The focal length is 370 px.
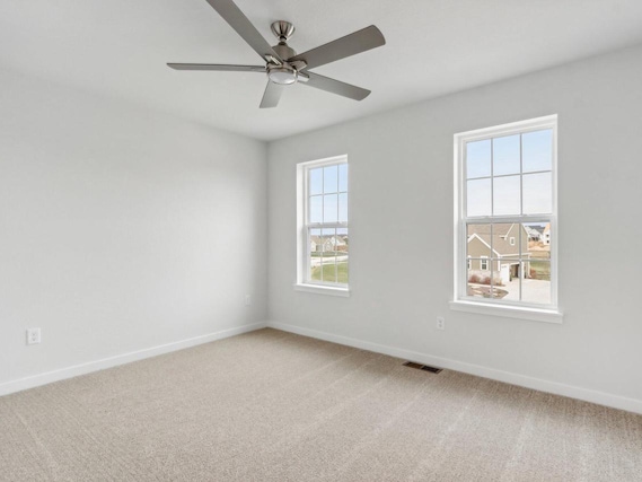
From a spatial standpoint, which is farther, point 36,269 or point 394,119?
point 394,119

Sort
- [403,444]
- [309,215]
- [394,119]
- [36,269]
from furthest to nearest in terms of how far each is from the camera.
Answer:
[309,215]
[394,119]
[36,269]
[403,444]

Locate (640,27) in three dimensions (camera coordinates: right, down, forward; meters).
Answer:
(1.97, -1.31, 2.20)

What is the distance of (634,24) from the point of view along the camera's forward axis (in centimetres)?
217

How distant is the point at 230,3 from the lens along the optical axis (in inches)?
64.9

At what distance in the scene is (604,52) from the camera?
250cm

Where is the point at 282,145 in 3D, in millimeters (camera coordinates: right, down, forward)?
(-485, -1226, 4759)

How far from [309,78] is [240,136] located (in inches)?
97.5

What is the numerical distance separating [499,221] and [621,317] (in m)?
1.09

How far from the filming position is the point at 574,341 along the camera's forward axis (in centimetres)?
264

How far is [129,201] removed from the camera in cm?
365

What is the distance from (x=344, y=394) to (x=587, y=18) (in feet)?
9.60

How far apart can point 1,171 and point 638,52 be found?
4.64 metres

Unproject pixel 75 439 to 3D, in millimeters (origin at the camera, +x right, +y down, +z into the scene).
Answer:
(-1456, 1179, 2259)

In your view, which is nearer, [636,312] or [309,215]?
[636,312]

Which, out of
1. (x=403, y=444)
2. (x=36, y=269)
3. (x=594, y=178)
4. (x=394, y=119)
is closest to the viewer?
(x=403, y=444)

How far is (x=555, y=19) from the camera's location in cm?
213

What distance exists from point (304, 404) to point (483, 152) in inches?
101

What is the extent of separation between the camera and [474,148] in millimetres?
3259

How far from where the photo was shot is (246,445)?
2.16 meters

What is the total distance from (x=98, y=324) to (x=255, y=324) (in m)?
1.83

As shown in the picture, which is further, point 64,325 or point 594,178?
point 64,325

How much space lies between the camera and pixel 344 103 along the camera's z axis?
3496 millimetres
